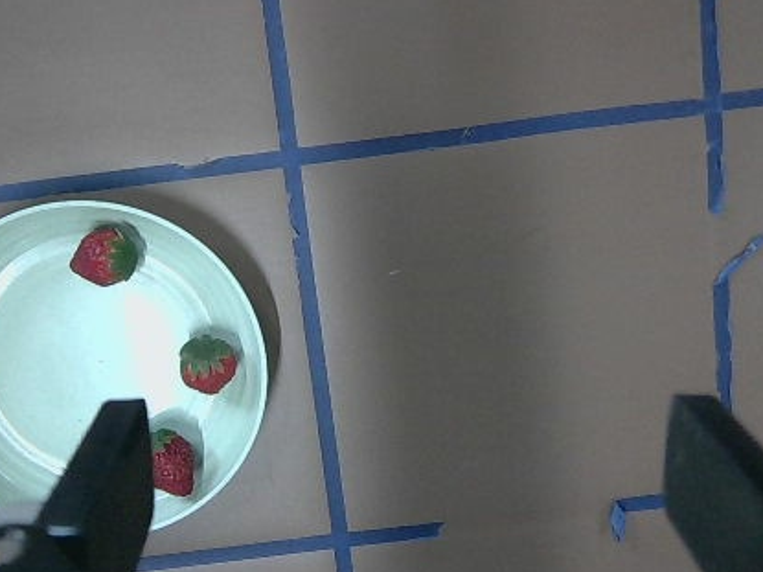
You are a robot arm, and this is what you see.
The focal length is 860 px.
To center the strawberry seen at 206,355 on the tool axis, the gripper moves 94 mm left and 103 mm down.
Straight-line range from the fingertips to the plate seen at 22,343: 389 mm.
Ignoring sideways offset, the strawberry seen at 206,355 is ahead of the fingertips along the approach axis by 292 mm.
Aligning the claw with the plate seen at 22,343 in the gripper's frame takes 204 mm left and 105 mm down.
